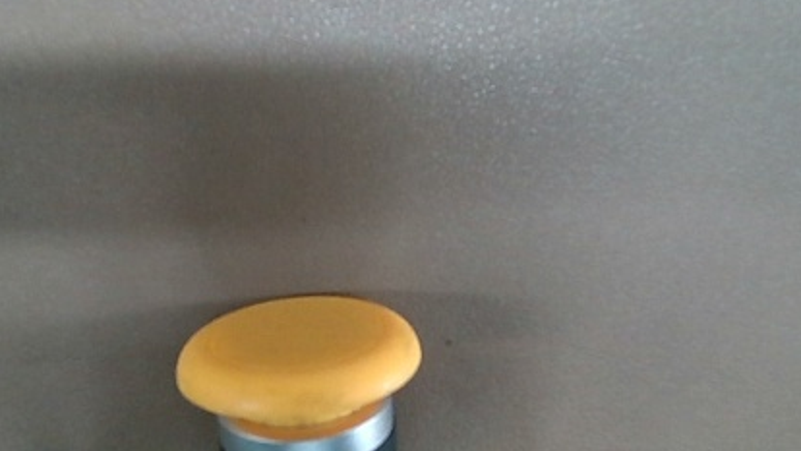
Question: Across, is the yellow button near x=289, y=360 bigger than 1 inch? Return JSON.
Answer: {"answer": true}

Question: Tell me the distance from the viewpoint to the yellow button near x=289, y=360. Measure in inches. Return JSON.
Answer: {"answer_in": 4.7}

